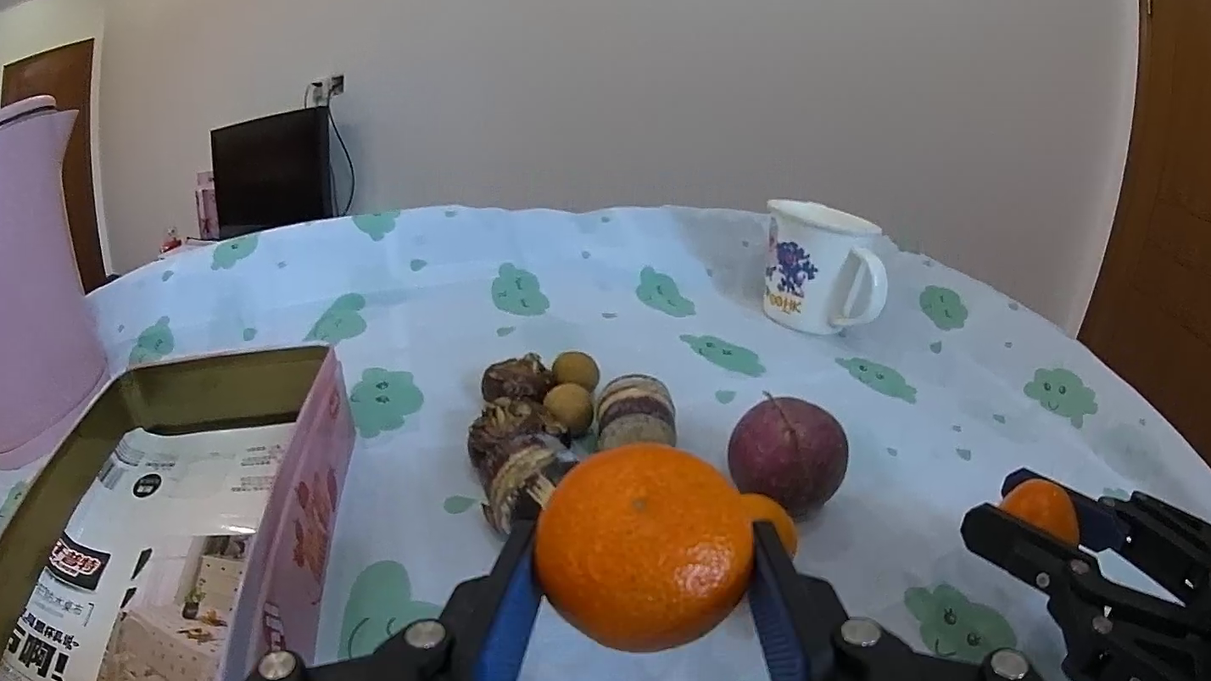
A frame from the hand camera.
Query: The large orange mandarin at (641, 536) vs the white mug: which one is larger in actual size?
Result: white mug
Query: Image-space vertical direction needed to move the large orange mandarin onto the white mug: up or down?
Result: up
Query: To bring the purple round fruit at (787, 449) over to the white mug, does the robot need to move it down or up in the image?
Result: up
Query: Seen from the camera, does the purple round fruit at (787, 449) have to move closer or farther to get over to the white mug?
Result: farther
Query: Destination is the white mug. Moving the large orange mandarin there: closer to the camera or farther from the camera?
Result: farther
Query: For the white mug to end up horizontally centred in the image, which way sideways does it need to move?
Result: left
